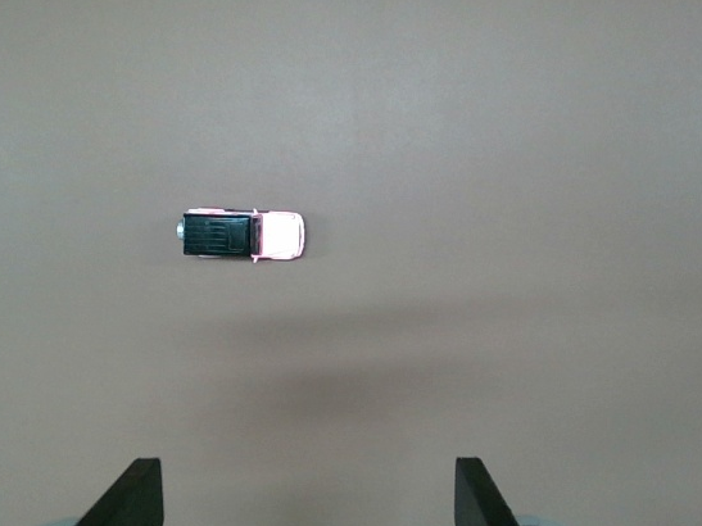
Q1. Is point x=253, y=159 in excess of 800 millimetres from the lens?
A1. No

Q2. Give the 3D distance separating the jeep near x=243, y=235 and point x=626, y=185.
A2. Close to 416 millimetres.

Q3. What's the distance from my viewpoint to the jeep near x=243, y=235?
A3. About 508 millimetres.

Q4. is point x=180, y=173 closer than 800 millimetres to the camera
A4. Yes

